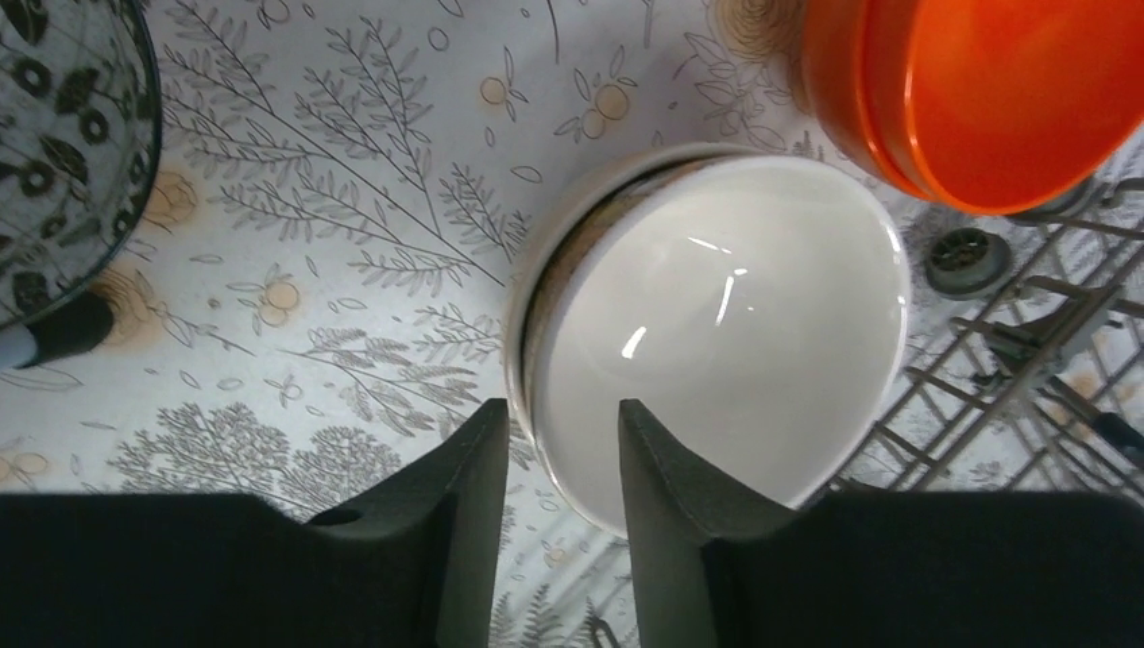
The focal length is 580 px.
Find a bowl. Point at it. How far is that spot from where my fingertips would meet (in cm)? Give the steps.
Where the fingertips would meet: pixel (566, 403), depth ≈ 14.9 cm
Bowl: pixel (717, 297), depth ≈ 20.4 cm
Forward = object depth − fingertip depth = 20.4 − 14.9 = 5.5 cm
Right of the fingertips ≈ 5.2 cm
Down from the fingertips ≈ -3.0 cm
Total distance = √(forward² + right² + down²) = √(5.5² + 5.2² + (-3.0)²) = 8.1 cm
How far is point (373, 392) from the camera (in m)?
0.218
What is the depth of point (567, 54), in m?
0.193
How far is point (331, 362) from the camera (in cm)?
20.8
